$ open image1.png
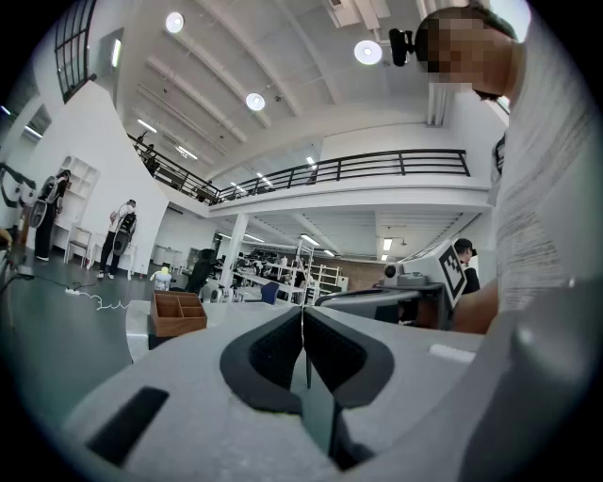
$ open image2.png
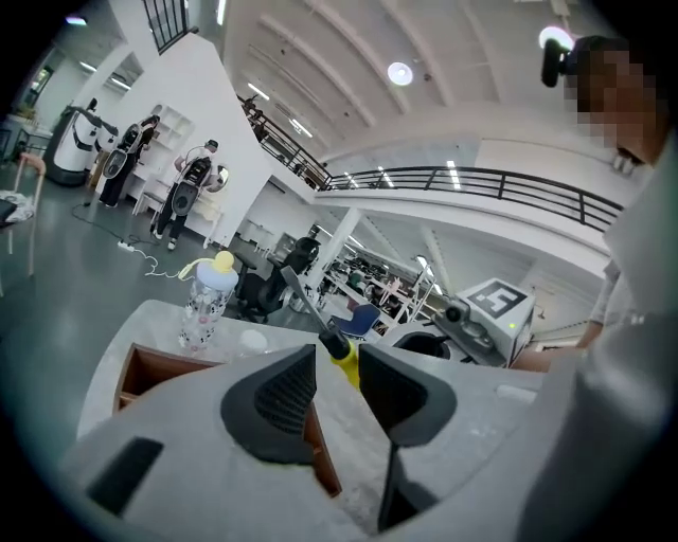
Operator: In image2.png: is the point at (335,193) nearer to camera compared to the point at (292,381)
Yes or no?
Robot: No.
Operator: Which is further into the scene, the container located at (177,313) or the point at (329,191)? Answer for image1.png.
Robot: point at (329,191)
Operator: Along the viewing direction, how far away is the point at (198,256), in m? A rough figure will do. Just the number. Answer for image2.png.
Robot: 2.1
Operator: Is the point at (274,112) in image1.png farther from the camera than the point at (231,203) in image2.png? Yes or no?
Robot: Yes.
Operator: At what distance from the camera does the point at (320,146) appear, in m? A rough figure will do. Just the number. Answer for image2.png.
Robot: 5.3
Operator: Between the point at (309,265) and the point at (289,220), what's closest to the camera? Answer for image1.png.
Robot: point at (309,265)
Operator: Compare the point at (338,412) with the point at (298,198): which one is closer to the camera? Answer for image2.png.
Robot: point at (338,412)
